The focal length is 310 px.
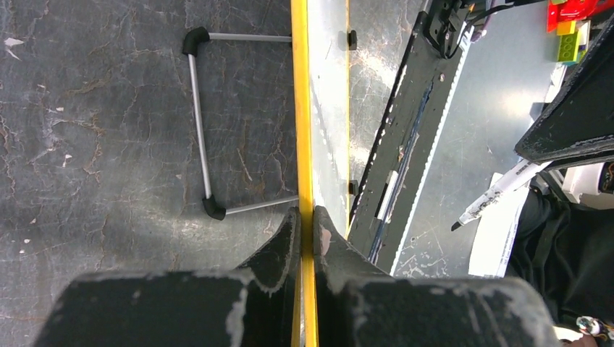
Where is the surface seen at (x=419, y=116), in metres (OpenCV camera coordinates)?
(0.152, -0.082, 0.441)

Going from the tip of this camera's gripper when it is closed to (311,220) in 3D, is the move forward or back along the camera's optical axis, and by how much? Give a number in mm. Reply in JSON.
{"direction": "back", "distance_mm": 20}

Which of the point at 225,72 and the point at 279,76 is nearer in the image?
the point at 225,72

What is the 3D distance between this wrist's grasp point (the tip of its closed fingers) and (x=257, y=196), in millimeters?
165

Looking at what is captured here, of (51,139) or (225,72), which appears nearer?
(51,139)

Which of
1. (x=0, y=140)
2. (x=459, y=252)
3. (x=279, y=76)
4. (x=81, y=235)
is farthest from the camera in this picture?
(x=459, y=252)

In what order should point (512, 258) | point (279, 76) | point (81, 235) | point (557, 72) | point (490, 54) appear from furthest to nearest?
point (512, 258)
point (557, 72)
point (490, 54)
point (279, 76)
point (81, 235)

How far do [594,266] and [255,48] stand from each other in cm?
106.9

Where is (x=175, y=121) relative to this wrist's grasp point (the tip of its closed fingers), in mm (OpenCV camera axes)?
(-106, -61, 99)

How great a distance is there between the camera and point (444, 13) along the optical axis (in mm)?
426

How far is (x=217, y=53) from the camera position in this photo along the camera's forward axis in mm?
258

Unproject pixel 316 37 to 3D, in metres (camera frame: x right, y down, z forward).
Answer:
(0.002, -0.057, 0.129)

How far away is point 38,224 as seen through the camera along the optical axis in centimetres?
20.7

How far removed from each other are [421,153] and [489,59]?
0.235 m

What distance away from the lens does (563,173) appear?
860 mm

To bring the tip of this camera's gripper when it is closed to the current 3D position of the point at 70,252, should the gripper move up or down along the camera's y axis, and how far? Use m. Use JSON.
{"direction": "down", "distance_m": 0.037}

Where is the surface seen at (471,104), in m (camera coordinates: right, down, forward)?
(0.271, -0.119, 0.527)

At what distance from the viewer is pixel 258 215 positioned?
0.311m

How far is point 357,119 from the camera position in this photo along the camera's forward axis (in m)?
0.371

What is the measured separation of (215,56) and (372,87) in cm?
19.4

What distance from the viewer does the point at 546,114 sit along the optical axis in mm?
150

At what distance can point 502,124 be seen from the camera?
61.6cm

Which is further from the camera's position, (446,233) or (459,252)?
(459,252)

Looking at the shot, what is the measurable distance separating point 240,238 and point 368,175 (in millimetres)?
183

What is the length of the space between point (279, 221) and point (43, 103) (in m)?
0.211

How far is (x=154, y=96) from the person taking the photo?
23.6 centimetres

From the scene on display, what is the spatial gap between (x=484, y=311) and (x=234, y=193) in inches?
10.80
